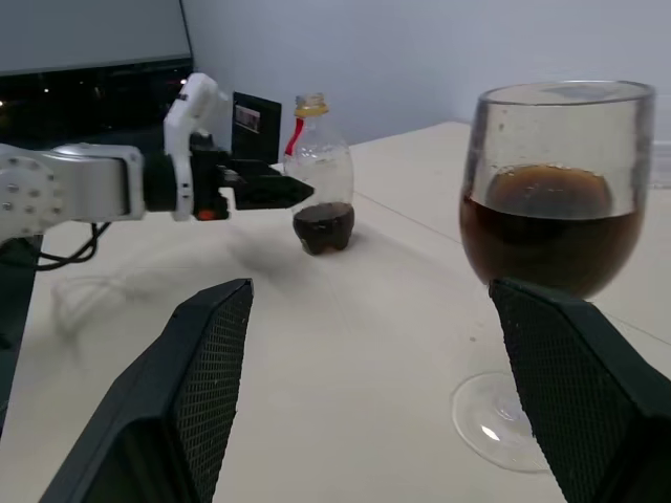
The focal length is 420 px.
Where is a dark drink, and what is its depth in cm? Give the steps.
Location: (322, 225)
Edges: (296, 233), (353, 222)
Size in the image = sqrt((353 - 296)**2 + (233 - 222)**2) = 58 px
Physical size ~ 6.1 cm
Depth = focal length * physical size / size in the image = 420 * 6.1 / 58 = 44.2 cm
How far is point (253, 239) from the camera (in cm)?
46.3
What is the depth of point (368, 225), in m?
0.475
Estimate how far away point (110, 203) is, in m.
0.324
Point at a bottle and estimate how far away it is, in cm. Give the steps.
Location: (318, 159)
Edges: (308, 94), (331, 249)
Size in the image = sqrt((331 - 308)**2 + (249 - 94)**2) = 157 px
Physical size ~ 15.8 cm
Depth = focal length * physical size / size in the image = 420 * 15.8 / 157 = 42.3 cm
